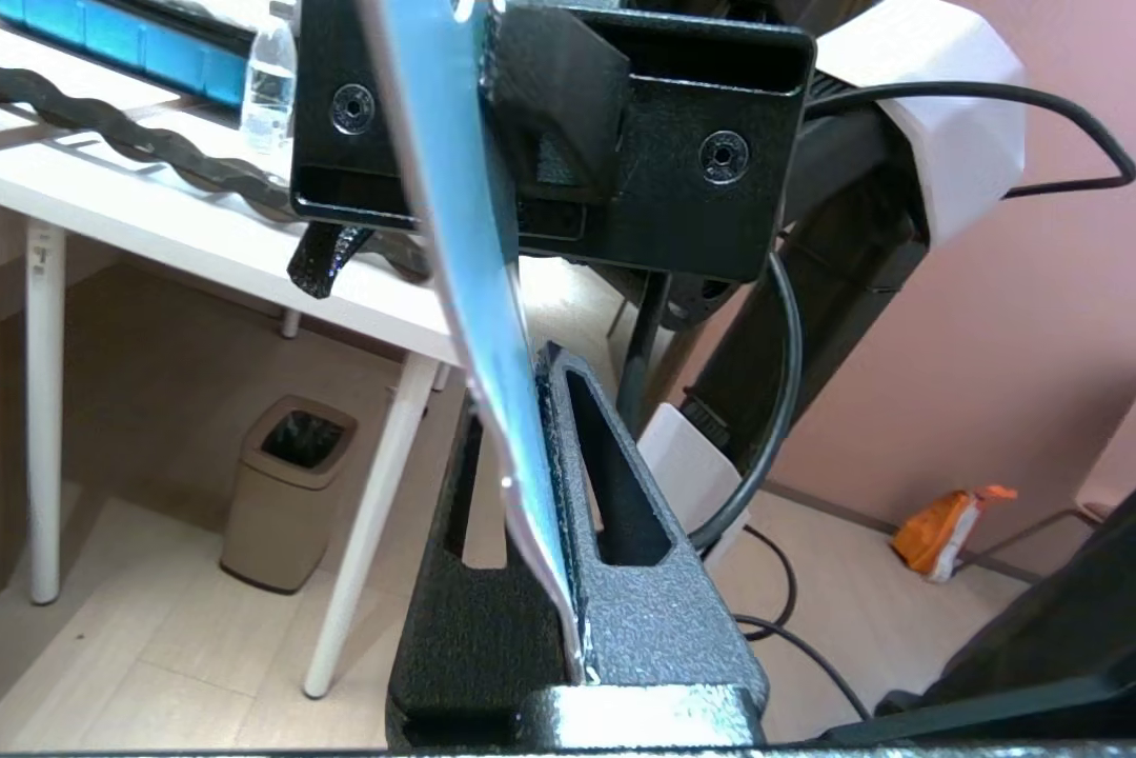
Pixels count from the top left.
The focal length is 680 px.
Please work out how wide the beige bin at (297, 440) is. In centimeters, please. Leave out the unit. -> 17.3
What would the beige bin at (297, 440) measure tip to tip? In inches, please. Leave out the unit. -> 13.8
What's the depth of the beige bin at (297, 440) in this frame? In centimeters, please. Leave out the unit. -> 120.2
